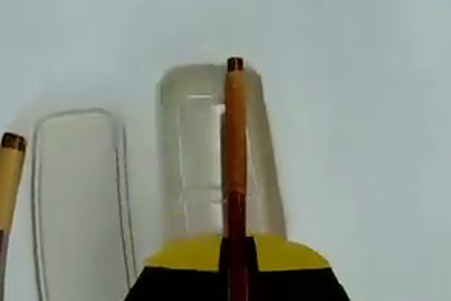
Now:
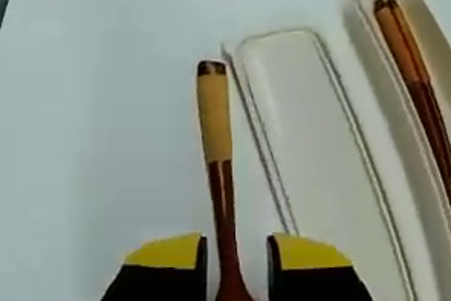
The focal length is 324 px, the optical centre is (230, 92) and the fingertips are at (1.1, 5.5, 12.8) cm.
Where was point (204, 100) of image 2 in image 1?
out of view
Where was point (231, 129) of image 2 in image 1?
[15, 202]
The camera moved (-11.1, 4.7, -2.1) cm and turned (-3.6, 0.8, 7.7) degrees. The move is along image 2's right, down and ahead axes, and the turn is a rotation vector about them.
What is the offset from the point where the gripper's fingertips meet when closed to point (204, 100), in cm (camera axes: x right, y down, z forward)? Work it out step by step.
In image 1: out of view, so can't triangulate
Depth ≈ 16.5 cm
Right of the camera = (x - centre x) · depth / focal length = (204 - 230) · 16.5 / 324 = -1.3 cm
Down from the camera = (y - centre y) · depth / focal length = (100 - 92) · 16.5 / 324 = 0.4 cm
Offset = (right, down, depth) - fingertips = (-1.3, 0.4, 16.5) - (1.1, 5.5, 12.8) = (-2.4, -5.1, 3.7) cm
Between the fingers? no
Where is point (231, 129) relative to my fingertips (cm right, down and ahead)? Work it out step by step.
In image 1: (15, 202)
Lens distortion: too large to triangulate
Depth ≈ 16.3 cm
Right of the camera = (x - centre x) · depth / focal length = (231 - 230) · 16.3 / 324 = 0.1 cm
Down from the camera = (y - centre y) · depth / focal length = (129 - 92) · 16.3 / 324 = 1.9 cm
Offset = (right, down, depth) - fingertips = (0.1, 1.9, 16.3) - (1.1, 5.5, 12.8) = (-1.0, -3.6, 3.5) cm
Between the fingers? no
